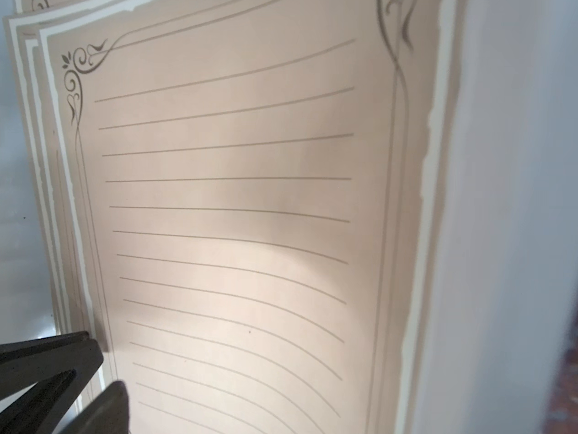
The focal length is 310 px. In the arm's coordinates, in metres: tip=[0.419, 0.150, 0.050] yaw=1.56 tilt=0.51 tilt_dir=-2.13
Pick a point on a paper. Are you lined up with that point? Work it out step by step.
Paper: pixel (241, 93)
Going straight down, the gripper lands at: (298, 337)
Gap right in the image ≈ -0.023 m
Gap up in the image ≈ 0.088 m
Image right, in the arm's axes = (cos(yaw), sin(yaw)) = (cos(1.56), sin(1.56)) = (0.011, 1.000)
Image up, in the arm's axes = (-sin(yaw), cos(yaw)) = (-1.000, 0.011)
Move = gap right × image right + gap up × image up = -0.023 × (0.011, 1.000) + 0.088 × (-1.000, 0.011) = (-0.088, -0.022) m
Goal = tip + move = (0.419, 0.150) + (-0.088, -0.022) = (0.331, 0.128) m
Distance to move = √((-0.088)² + (-0.022)²) = 0.091 m
Lined up (within 0.02 m)? 0.091 ≥ 0.02, so no
